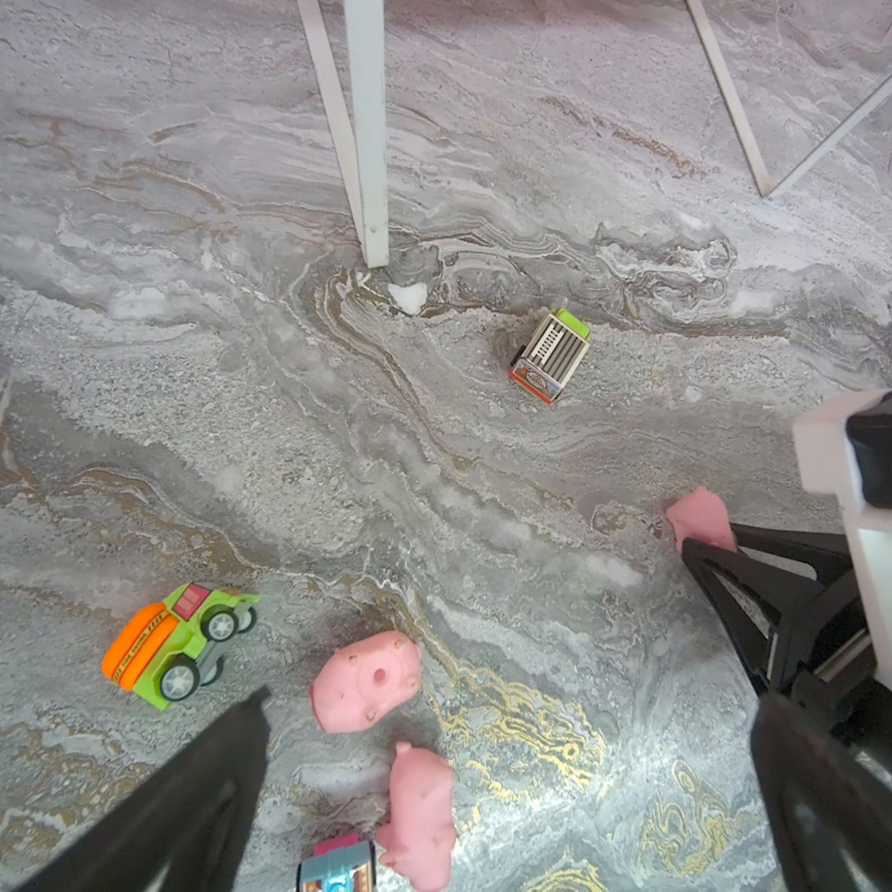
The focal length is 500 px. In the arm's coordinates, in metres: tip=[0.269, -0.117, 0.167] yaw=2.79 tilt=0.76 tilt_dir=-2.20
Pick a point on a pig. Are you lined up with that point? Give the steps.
Pig: pixel (369, 679)
Spot straight below the gripper: (429, 636)
Error right in the image: about -0.026 m
Error up in the image: about -0.013 m
Image right, in the arm's axes = (cos(yaw), sin(yaw)) = (cos(2.79), sin(2.79)) = (-0.939, 0.344)
Image up, in the arm's axes = (-sin(yaw), cos(yaw)) = (-0.344, -0.939)
Move = error right * image right + error up * image up = -0.026 * (-0.939, 0.344) + (-0.013) * (-0.344, -0.939) = (0.029, 0.003) m
Goal = tip + move = (0.269, -0.117) + (0.029, 0.003) = (0.298, -0.114) m
Distance to move = sqrt(0.029^2 + 0.003^2) = 0.029 m
Lined up (within 0.02 m)? 0.029 >= 0.02, so no
